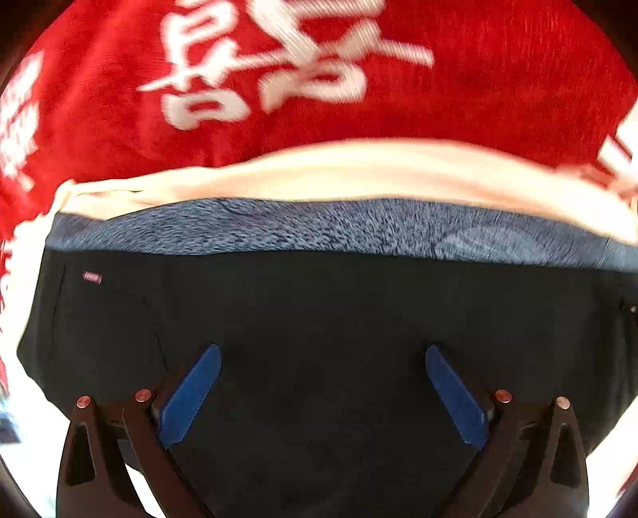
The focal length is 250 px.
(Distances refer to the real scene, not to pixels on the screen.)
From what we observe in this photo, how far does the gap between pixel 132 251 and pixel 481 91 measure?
0.883 ft

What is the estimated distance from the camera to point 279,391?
0.11 meters

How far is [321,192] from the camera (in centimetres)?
13.5

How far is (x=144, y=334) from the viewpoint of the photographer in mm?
126

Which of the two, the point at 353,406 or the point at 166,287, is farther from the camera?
the point at 166,287

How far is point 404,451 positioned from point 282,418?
6.1cm

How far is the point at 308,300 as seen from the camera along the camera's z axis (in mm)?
117

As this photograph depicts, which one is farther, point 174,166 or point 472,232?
point 174,166

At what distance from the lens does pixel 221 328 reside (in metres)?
0.12

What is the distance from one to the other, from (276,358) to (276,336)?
11 millimetres

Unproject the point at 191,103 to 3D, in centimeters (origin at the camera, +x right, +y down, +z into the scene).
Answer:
(-8.7, -11.5, 12.1)

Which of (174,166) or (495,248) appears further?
(174,166)

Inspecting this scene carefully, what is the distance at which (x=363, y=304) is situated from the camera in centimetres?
11.3

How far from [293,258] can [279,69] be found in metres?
0.11

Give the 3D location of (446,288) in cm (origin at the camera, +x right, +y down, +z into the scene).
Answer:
(6.2, 0.8, 11.0)

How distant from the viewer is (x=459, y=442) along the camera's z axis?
8.5 centimetres

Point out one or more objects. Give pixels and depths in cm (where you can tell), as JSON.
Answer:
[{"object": "blue garment", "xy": [319, 227], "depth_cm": 12.7}, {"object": "black pants", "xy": [319, 338], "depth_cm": 11.1}, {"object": "small pink label", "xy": [91, 277]}, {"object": "cream garment", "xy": [319, 175], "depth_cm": 13.7}]

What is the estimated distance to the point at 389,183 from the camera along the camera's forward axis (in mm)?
130
